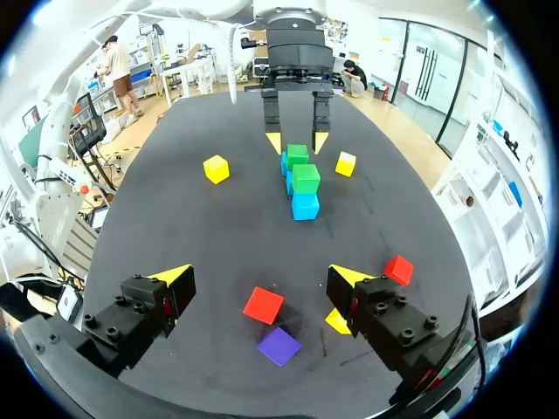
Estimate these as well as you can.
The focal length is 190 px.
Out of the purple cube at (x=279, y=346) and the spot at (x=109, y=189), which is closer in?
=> Looks like the purple cube at (x=279, y=346).
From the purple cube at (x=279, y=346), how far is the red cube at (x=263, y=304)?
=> About 4.6 cm apart.
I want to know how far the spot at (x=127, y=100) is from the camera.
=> Around 193.1 cm.
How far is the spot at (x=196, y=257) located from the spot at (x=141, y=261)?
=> roughly 8.8 cm
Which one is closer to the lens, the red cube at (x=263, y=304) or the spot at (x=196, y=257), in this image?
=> The red cube at (x=263, y=304), I think.
